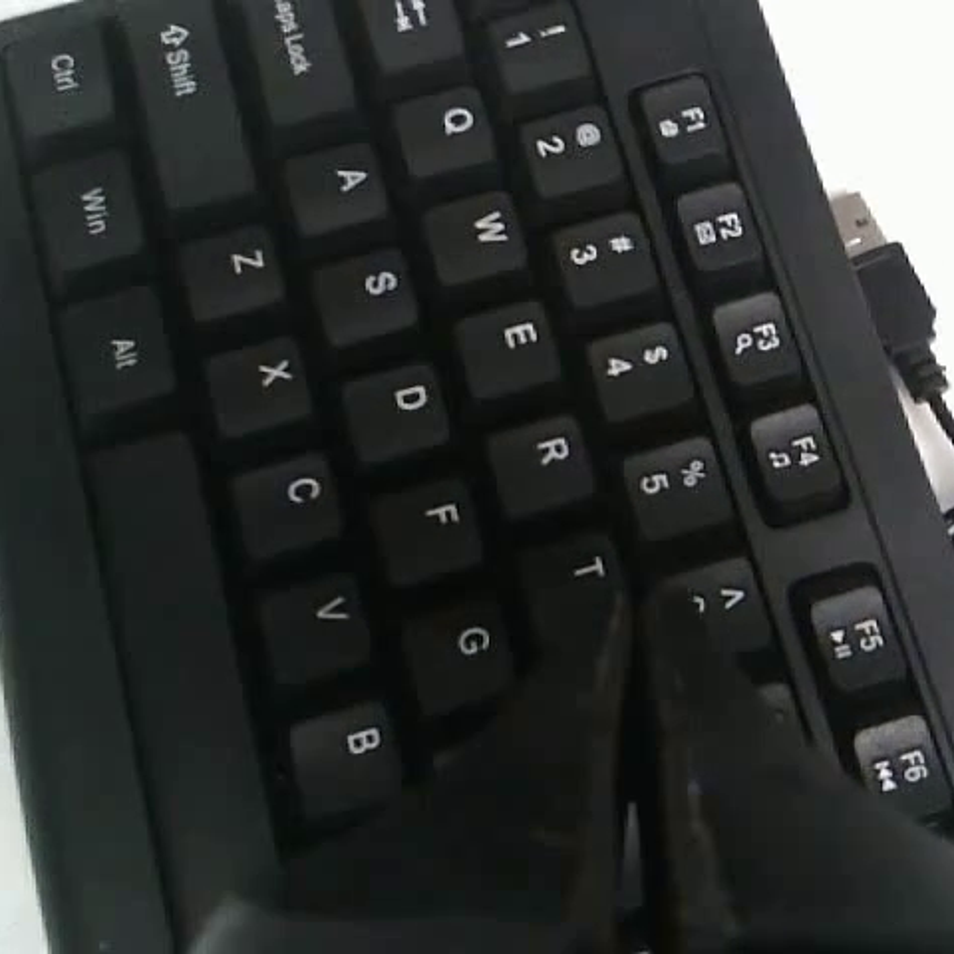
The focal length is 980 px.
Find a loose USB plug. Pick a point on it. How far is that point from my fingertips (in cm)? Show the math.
Where the fingertips would meet: pixel (634, 712), depth ≈ 12.0 cm
Loose USB plug: pixel (883, 261), depth ≈ 17.4 cm
Forward = object depth - fingertip depth = 17.4 - 12.0 = 5.4 cm
Right of the fingertips ≈ 4.5 cm
Down from the fingertips ≈ -6.5 cm
Distance = √(forward² + right² + down²) = √(5.4² + 4.5² + (-6.5)²) = 9.6 cm
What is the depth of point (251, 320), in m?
0.152
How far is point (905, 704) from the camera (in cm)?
14.4
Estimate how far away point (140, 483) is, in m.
0.148
